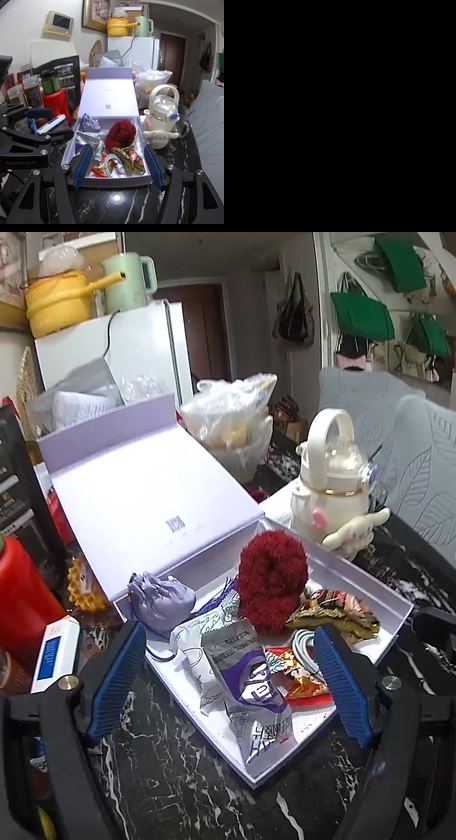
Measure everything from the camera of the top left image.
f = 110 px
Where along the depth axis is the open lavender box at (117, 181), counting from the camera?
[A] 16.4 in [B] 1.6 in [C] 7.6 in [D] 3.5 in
C
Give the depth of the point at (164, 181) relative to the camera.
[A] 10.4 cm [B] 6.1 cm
B
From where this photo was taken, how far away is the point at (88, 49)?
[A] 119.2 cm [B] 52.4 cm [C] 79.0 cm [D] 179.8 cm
C
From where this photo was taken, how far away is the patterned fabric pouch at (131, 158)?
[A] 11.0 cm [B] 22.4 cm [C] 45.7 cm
B
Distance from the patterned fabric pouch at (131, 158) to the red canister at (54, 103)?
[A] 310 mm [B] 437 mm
A
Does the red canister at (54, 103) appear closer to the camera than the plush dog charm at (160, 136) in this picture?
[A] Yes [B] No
B
